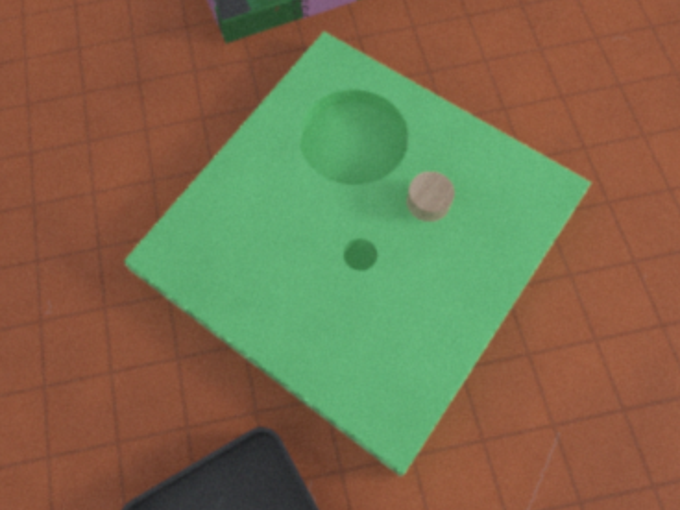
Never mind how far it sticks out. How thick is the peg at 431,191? 1.7 cm.
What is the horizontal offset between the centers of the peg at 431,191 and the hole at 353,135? 4.2 cm.
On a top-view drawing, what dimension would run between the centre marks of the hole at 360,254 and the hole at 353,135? 5.2 cm.
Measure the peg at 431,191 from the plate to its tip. 1.0 cm.
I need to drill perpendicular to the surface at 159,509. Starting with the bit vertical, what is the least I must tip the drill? 0°.
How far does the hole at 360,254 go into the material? 0.7 cm.
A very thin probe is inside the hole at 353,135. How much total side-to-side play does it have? 4.5 cm.
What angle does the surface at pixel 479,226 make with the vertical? 90°.
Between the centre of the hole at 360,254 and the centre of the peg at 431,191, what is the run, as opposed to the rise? 3.5 cm.
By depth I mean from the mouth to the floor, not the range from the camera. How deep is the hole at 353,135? 1.0 cm.
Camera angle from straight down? 20°.
